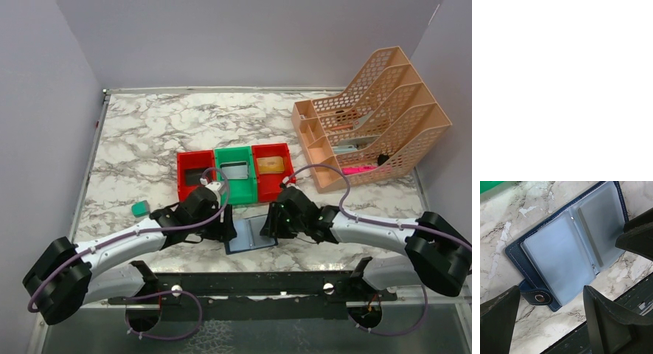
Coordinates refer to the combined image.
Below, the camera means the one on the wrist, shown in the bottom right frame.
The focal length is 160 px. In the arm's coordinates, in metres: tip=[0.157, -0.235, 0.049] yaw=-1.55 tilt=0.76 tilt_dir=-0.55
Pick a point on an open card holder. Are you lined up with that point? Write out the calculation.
Open card holder: at (564, 253)
Where the gripper would land, going straight down: (542, 281)
Offset right in the picture ≈ 0.028 m
Offset up in the picture ≈ 0.028 m
Picture right, in the arm's axes = (cos(yaw), sin(yaw)) = (cos(-1.55), sin(-1.55)) = (0.021, -1.000)
Picture up, in the arm's axes = (-sin(yaw), cos(yaw)) = (1.000, 0.021)
Move = offset right * picture right + offset up * picture up = 0.028 * (0.021, -1.000) + 0.028 * (1.000, 0.021) = (0.029, -0.027) m
Goal = tip + move = (0.157, -0.235) + (0.029, -0.027) = (0.186, -0.262) m
Distance to move = sqrt(0.029^2 + (-0.027)^2) = 0.040 m
Lined up (within 0.02 m)? 0.040 >= 0.02, so no
